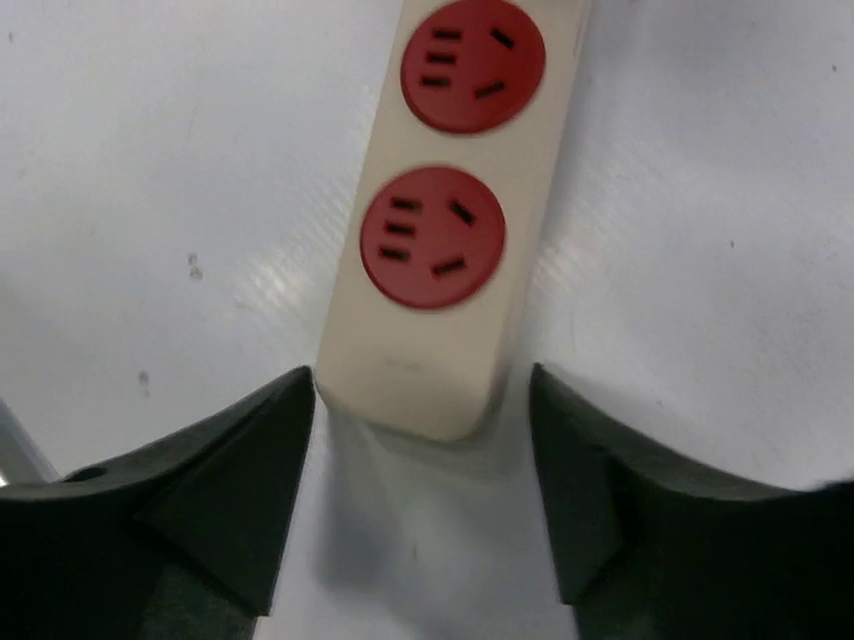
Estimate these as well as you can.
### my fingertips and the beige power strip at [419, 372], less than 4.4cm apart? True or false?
True.

